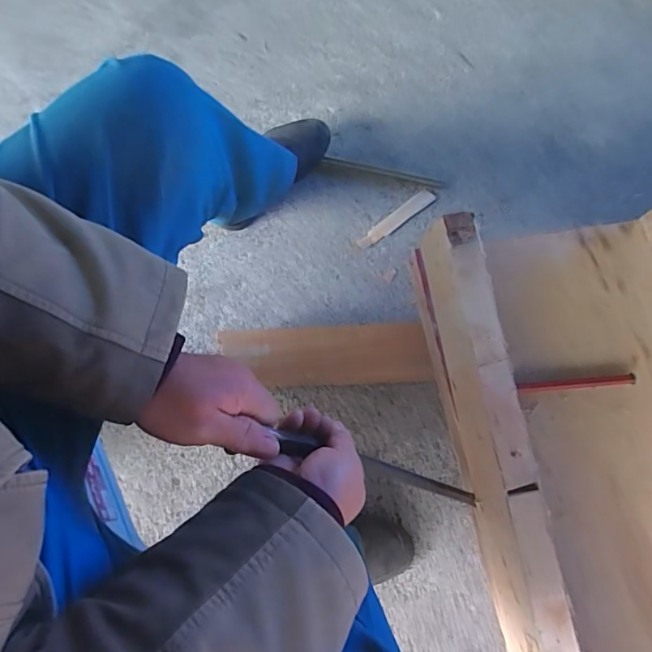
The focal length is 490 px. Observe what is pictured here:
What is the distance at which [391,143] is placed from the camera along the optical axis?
97.4 centimetres

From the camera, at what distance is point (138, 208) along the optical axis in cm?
41.7

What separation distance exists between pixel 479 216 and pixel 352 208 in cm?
24.0

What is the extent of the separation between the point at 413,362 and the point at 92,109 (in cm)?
50.6

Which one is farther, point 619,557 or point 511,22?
point 511,22

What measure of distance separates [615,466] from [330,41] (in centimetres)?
97.6

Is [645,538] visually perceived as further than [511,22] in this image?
No

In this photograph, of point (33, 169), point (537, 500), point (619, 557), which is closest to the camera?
point (33, 169)

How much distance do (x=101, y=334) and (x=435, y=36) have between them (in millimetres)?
1092

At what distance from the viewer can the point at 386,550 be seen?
2.285 feet

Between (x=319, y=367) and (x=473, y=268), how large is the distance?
0.279m

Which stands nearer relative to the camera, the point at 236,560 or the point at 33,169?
the point at 236,560

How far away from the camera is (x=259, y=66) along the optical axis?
104.6 centimetres

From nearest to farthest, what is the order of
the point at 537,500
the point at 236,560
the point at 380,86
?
1. the point at 236,560
2. the point at 537,500
3. the point at 380,86

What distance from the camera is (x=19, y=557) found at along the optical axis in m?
0.213

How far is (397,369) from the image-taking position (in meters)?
0.729

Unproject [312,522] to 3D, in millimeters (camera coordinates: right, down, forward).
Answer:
(-9, 135, 340)

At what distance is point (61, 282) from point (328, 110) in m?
0.824

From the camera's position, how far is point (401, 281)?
878 mm

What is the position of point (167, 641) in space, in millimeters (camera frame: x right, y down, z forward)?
(-87, 172, 269)

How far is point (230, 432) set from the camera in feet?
1.140

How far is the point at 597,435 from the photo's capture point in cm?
67.7

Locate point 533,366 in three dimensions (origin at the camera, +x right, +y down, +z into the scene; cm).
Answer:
(28.7, 5.5, 69.0)
